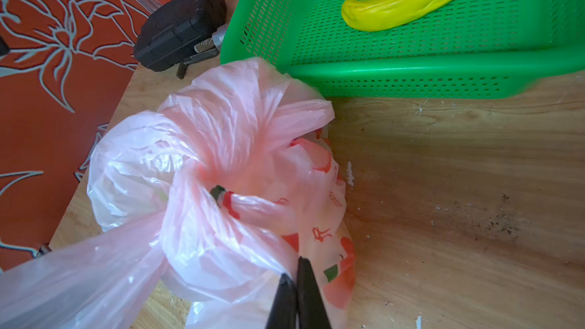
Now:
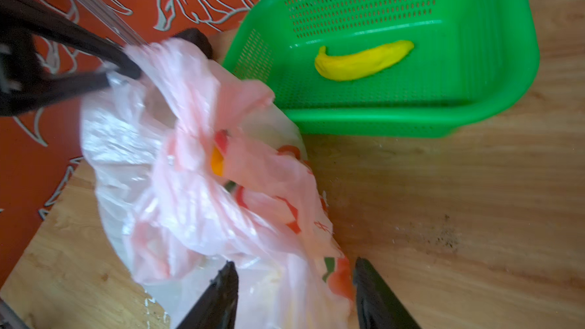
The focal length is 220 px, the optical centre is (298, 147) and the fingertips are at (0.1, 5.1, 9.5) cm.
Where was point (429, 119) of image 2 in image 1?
[489, 71]
